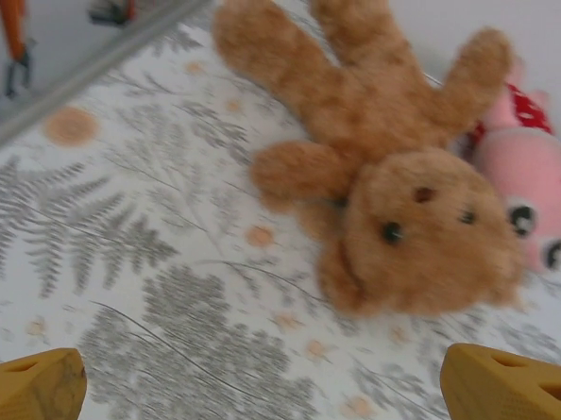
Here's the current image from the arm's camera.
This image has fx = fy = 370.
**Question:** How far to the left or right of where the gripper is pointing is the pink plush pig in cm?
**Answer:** 21.9 to the right

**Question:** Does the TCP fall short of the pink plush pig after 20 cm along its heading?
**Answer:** yes

